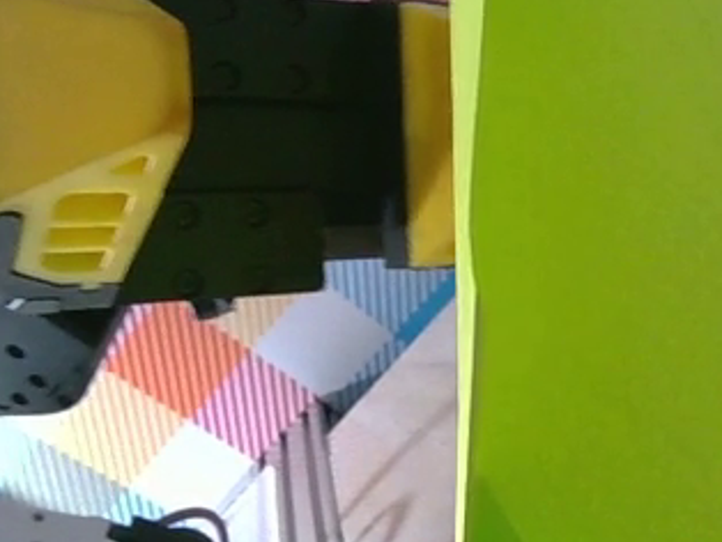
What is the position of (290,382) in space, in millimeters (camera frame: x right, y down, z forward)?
(-60, 99, 797)

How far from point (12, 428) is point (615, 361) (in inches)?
29.71

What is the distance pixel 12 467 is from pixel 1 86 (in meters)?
0.721

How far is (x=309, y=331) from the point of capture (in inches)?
30.72

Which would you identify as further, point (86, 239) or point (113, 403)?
point (113, 403)

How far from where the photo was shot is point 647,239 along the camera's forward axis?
9.9cm

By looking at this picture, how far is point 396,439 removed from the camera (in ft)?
2.088

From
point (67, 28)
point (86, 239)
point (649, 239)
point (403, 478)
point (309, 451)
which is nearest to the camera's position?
point (649, 239)

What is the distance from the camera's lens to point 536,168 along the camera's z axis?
0.313 ft

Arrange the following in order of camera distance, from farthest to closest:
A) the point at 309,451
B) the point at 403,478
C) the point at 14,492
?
the point at 14,492 > the point at 309,451 > the point at 403,478

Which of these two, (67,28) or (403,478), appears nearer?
(67,28)

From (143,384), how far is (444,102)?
62.8 centimetres

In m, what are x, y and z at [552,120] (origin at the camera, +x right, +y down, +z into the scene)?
(0.020, -0.016, 0.094)

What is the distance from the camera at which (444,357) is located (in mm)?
660

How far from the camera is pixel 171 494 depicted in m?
0.824

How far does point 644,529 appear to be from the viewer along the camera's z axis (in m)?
0.111

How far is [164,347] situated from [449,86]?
1.994 ft

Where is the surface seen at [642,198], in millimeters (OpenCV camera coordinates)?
(31, -8, 97)

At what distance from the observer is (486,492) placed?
10.6 centimetres

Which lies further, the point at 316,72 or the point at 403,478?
the point at 403,478

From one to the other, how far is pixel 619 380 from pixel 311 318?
0.677 metres

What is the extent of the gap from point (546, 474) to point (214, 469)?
2.448 ft

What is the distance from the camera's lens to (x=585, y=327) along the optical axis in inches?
3.97
